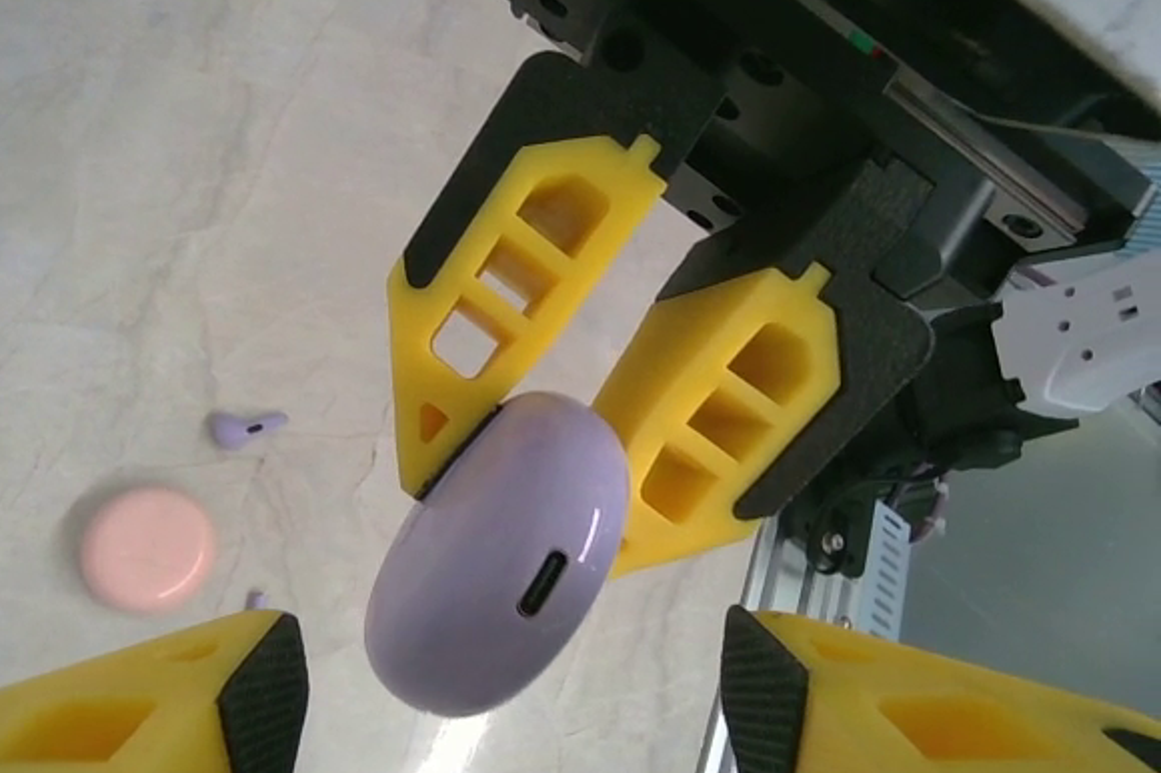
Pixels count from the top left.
Rotating the picture 90 degrees counterclockwise, which would sit farther left, the pink round disc or the purple earbud seen at (245, 429)? The purple earbud.
If a scanner read this picture from top to bottom, which of the purple earbud seen at (245, 429) or the pink round disc would get scanned first? The purple earbud.
Measuring sideways from the pink round disc, which edge of the frame, left or right, could a ruler reach only in the longest distance? Right.
From the point of view of a person staring straight into this camera, is the purple earbud seen at (245, 429) toward their right or left? Right.
